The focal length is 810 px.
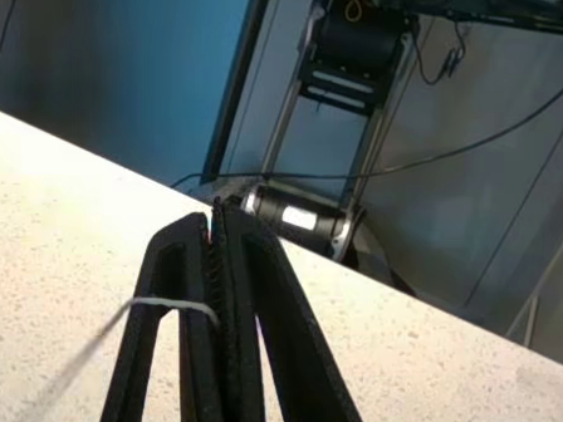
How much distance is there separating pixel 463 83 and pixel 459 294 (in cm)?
44.9

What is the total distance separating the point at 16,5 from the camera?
178.8 cm

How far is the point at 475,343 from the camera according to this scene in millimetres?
509

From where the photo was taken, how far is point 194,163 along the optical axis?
1839 millimetres

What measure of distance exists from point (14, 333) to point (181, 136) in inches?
56.29

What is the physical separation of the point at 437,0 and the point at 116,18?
30.01 inches

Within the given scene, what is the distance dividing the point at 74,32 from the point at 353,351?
58.21 inches

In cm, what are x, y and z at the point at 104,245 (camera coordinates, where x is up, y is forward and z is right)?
(-2.1, 49.4, -11.2)

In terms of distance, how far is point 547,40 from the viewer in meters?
1.431

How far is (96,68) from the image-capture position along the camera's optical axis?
71.04 inches

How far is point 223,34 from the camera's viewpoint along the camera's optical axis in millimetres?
1682

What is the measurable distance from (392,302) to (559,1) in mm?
938

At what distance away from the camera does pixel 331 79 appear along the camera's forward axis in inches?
52.81

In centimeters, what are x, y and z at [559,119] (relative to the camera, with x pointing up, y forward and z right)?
(15.3, 149.7, 46.3)

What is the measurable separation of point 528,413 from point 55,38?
5.126 ft

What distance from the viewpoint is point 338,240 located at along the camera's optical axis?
126.7cm

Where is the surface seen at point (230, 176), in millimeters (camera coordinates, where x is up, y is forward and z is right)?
(76, 1806, -124)

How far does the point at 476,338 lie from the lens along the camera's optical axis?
0.512 meters

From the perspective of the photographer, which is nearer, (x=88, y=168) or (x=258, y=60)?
(x=88, y=168)
